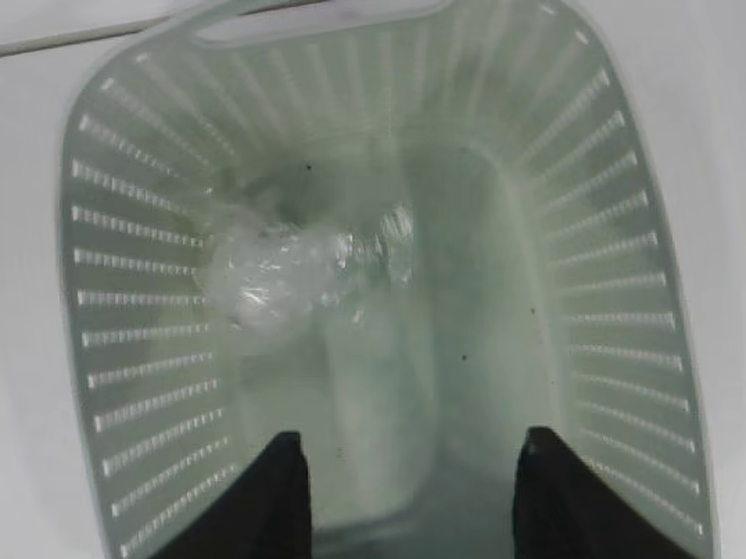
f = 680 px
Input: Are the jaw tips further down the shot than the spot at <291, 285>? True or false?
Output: true
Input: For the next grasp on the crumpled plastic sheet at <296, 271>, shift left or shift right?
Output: left
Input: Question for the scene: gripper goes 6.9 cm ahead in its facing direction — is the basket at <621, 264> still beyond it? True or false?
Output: true
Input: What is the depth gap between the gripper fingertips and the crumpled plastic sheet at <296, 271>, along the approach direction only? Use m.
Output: 0.15
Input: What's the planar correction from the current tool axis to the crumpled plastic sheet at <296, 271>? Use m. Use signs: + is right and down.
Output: -0.04, 0.02
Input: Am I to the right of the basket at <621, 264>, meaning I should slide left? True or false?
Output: false
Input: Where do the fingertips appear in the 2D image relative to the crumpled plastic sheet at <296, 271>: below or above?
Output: below
